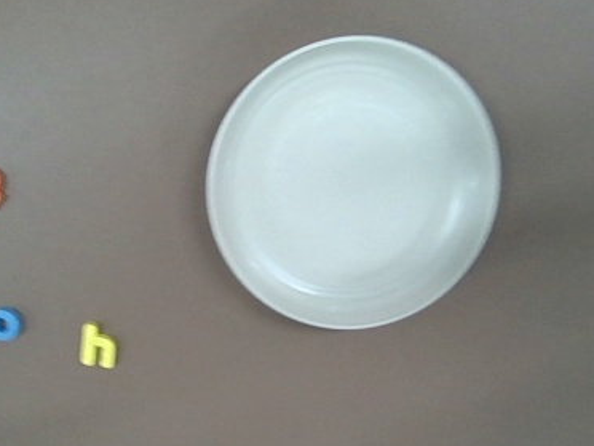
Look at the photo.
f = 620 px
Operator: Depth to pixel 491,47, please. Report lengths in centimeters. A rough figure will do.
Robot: Pixel 491,47 is at a depth of 44 centimeters.
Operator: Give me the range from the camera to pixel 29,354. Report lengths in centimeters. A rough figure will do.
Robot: Measured from the camera, pixel 29,354 is 46 centimeters away.
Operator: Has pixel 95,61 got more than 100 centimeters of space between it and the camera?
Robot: no
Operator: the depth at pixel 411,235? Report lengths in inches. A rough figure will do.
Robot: The depth of pixel 411,235 is 18 inches.
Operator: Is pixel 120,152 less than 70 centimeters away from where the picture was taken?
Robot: yes
